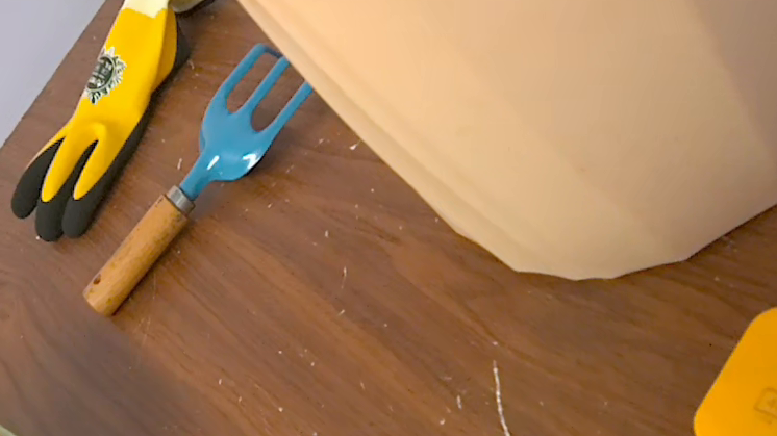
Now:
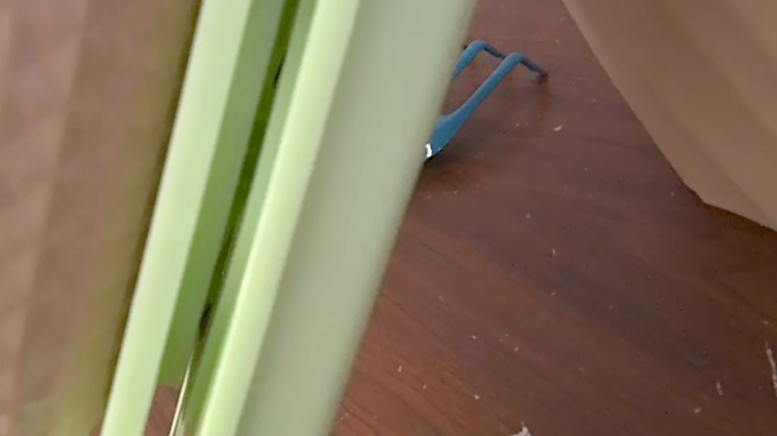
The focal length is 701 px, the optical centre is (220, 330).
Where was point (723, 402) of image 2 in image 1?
[460, 414]
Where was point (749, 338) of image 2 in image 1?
[481, 358]
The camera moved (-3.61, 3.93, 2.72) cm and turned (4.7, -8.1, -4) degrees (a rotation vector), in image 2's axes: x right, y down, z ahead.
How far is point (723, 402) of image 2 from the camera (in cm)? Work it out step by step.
Match in image 1: (460, 414)
Lens distortion: small
With the camera's turn undone = (460, 414) rotated by (-4.7, 8.1, 4) degrees = (573, 502)
Shift in x = 573 - 723 = -150 px
Pixels from centre = 573 - 220 = 353 px
Depth = (focal length · move right - pixels from centre · move ahead) / shift = (701 · (-3.61) - 353 · 2.72) / (-150) = (-2530.61 - 960.16) / (-150) = -3490.77 / (-150) = 23.3 cm
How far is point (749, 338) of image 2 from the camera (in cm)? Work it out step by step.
Match in image 1: (481, 358)
Lens distortion: small
With the camera's turn undone = (481, 358) rotated by (-4.7, 8.1, 4) degrees = (599, 443)
Shift in x = 599 - 749 = -150 px
Pixels from centre = 599 - 220 = 379 px
Depth = (focal length · move right - pixels from centre · move ahead) / shift = (701 · (-3.61) - 379 · 2.72) / (-150) = (-2530.61 - 1030.88) / (-150) = -3561.49 / (-150) = 23.7 cm
